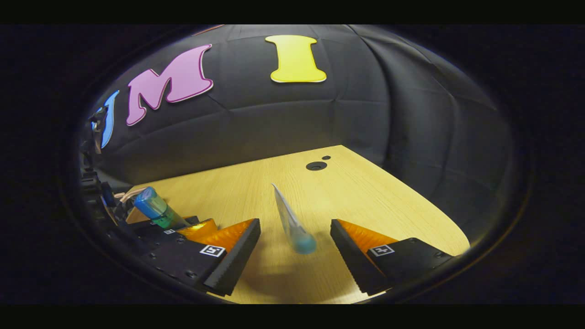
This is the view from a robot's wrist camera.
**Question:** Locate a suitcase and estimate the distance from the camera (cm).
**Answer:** not in view

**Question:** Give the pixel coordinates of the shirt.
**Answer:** shirt not visible

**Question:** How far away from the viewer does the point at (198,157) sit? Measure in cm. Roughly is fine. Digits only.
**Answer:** 39

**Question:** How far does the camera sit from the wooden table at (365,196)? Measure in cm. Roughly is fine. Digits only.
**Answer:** 22

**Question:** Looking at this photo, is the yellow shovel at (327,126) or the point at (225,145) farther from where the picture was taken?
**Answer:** can't see any yellow shovel

